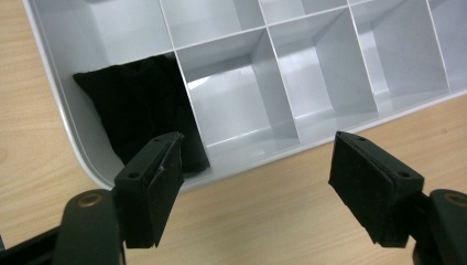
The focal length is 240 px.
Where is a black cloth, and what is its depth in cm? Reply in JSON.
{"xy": [134, 91], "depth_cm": 14.0}
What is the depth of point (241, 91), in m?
0.20
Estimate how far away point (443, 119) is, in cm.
24.4
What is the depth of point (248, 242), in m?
0.21
